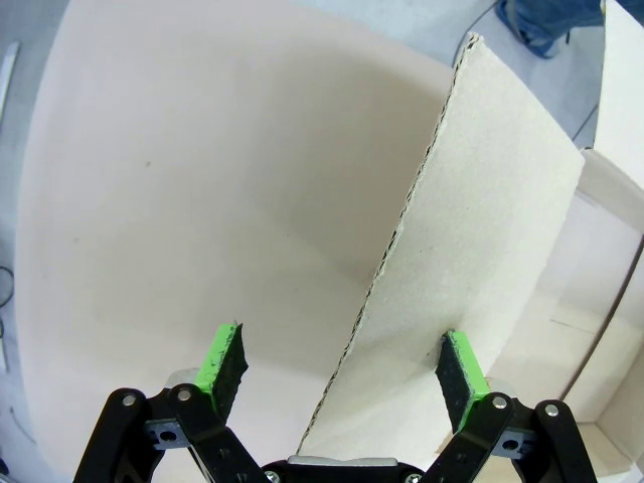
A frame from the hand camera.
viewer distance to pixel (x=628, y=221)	27.2cm
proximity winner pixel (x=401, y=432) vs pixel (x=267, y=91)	pixel (x=401, y=432)
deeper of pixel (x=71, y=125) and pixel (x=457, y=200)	pixel (x=71, y=125)
